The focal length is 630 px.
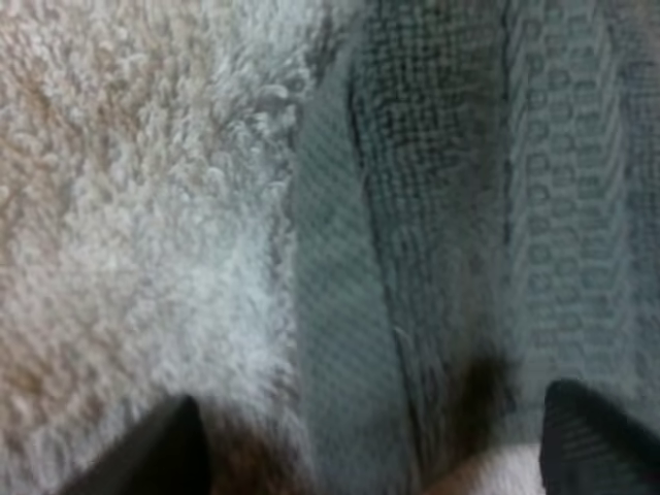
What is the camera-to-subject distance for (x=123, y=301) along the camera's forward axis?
0.369 feet

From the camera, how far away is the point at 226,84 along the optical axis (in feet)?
0.383

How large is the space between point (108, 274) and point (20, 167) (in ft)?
0.075

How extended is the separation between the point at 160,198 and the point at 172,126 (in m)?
0.013

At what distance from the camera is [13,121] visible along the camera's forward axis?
0.106 metres

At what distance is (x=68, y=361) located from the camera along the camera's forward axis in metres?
0.110

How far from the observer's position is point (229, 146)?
4.61 inches

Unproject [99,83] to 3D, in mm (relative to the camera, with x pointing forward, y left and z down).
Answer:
(110, 42, -31)

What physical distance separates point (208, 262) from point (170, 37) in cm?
4.1

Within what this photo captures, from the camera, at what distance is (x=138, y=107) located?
0.368 feet

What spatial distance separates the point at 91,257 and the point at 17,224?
13 millimetres

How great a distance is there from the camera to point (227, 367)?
0.385ft

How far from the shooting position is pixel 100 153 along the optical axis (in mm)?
111

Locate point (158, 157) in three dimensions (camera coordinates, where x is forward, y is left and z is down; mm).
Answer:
(114, 33, -18)

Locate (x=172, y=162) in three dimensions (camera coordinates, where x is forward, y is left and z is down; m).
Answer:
(0.114, 0.031, -0.018)

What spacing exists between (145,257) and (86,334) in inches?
0.66

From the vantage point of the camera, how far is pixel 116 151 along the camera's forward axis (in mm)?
111
